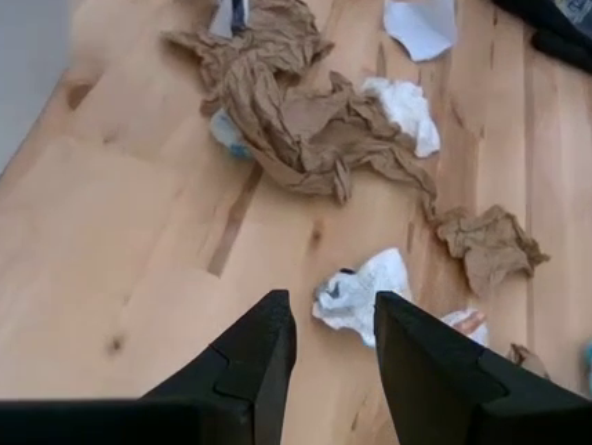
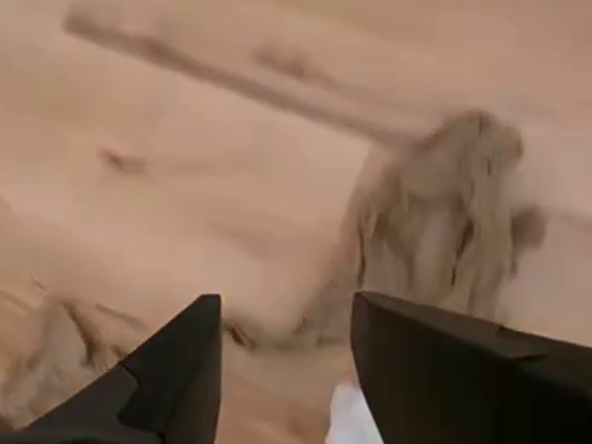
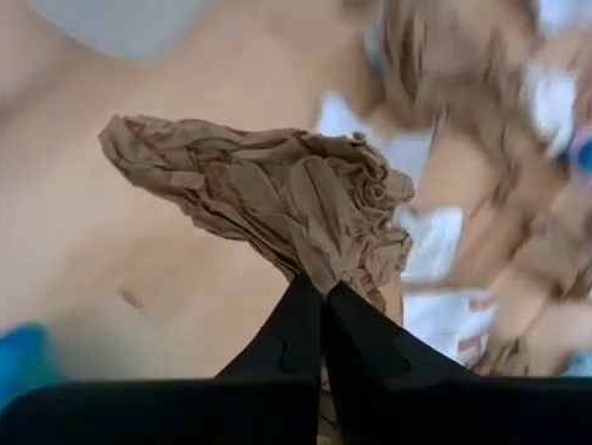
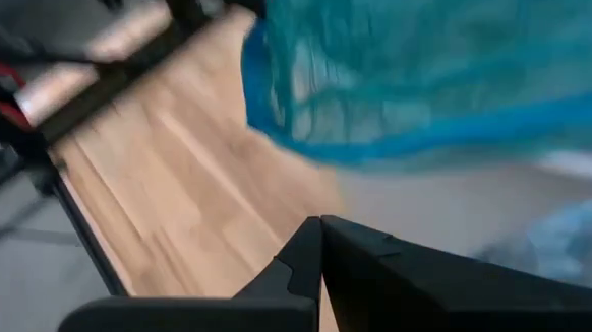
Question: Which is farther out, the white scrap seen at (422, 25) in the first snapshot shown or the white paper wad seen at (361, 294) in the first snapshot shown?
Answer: The white scrap.

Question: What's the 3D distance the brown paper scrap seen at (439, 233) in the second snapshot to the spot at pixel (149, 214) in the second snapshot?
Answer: Approx. 5.2 inches.

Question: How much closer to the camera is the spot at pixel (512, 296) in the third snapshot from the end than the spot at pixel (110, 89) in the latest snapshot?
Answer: 14.1 inches.

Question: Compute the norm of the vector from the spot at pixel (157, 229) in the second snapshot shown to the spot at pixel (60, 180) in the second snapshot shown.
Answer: Approx. 2.3 inches.

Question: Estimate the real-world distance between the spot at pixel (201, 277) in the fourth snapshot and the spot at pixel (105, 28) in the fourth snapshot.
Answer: Approx. 85.1 inches.

